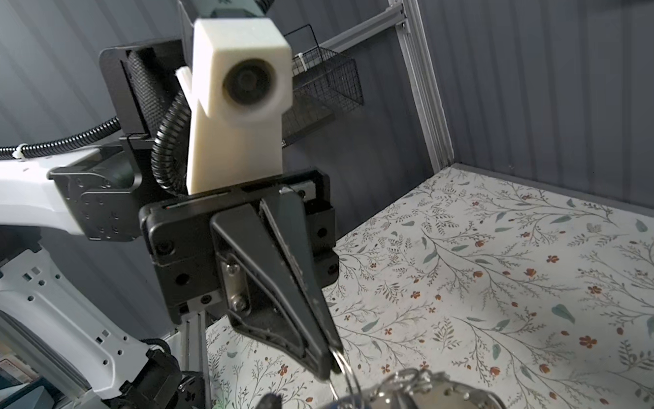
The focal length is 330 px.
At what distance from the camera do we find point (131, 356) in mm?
446

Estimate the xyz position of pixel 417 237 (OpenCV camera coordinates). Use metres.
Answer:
(0.189, 0.066, 0.681)

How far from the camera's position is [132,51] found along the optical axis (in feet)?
0.650

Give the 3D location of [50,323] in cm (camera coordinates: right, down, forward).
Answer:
(-32.6, 13.3, 39.6)

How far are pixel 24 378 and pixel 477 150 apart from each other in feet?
4.004

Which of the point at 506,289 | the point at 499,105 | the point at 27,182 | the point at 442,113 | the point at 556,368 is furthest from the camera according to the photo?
the point at 442,113

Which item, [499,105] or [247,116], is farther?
[499,105]

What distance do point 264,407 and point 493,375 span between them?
1.330ft

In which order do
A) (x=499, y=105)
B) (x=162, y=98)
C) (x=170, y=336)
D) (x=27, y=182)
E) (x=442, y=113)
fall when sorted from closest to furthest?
(x=162, y=98) < (x=27, y=182) < (x=499, y=105) < (x=170, y=336) < (x=442, y=113)

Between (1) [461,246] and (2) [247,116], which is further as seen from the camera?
(1) [461,246]

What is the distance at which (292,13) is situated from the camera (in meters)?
0.719

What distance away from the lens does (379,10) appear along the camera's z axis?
0.784m

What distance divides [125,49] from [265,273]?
155 millimetres

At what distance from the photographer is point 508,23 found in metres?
0.595

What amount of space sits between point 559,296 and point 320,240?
0.409m

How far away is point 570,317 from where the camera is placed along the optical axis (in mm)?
408

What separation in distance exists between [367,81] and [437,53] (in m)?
0.173

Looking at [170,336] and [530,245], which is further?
[170,336]

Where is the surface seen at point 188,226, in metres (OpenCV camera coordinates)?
(-0.064, 0.010, 0.155)

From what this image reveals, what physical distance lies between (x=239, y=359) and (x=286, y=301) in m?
0.549

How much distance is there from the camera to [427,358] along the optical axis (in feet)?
1.466

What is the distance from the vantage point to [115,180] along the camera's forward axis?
0.254 metres

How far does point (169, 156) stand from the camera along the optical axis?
0.631 ft
